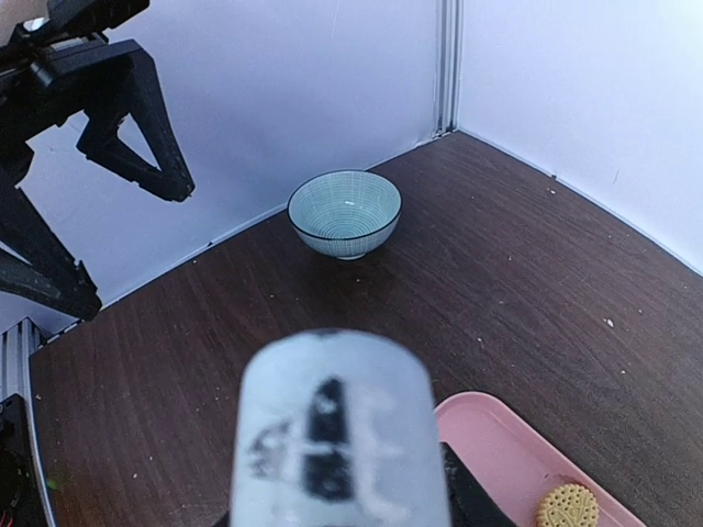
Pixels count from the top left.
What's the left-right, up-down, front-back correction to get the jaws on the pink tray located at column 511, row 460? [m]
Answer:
0.111 m right / 0.140 m down / 0.090 m forward
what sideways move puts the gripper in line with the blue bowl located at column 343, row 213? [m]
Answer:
0.017 m left
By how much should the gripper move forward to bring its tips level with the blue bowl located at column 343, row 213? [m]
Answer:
0.321 m
